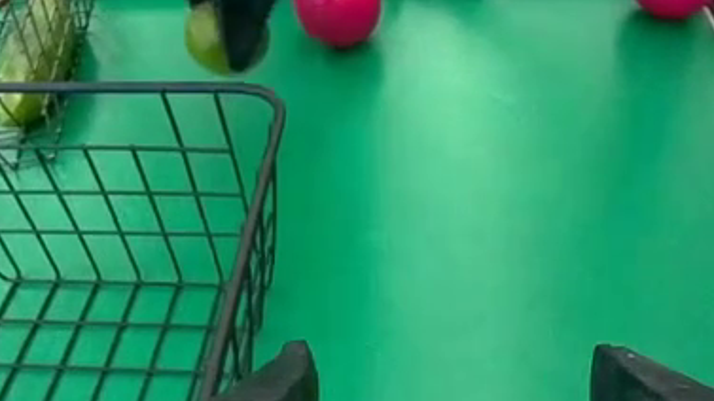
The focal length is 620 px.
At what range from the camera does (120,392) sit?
1.051 feet

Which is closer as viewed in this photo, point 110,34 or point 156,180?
point 156,180

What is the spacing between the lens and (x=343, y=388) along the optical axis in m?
0.30

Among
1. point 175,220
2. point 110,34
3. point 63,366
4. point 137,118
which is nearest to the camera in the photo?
point 63,366

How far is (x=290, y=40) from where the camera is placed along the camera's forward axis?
0.53 meters

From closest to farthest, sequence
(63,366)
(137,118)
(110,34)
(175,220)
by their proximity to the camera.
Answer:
1. (63,366)
2. (175,220)
3. (137,118)
4. (110,34)

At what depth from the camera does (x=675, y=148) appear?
0.40 meters

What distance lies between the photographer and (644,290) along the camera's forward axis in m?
0.33

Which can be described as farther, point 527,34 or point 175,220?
point 527,34

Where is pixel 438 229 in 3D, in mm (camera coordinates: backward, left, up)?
(-371, -50, -18)

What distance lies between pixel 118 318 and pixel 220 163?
4.96 inches

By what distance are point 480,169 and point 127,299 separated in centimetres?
23.2

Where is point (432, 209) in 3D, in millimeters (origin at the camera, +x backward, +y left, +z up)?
(-383, -48, -6)

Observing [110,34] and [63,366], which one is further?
[110,34]

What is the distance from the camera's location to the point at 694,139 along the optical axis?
16.11 inches

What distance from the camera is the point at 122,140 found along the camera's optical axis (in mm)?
455

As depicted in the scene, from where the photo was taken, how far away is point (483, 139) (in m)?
0.43

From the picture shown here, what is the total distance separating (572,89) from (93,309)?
35.9 centimetres

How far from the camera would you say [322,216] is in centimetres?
38.9

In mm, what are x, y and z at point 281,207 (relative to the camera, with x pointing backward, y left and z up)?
(-398, 48, -5)

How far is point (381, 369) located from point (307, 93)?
0.801ft

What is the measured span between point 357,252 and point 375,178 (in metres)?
0.06

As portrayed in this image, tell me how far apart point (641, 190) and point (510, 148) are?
8.9 centimetres
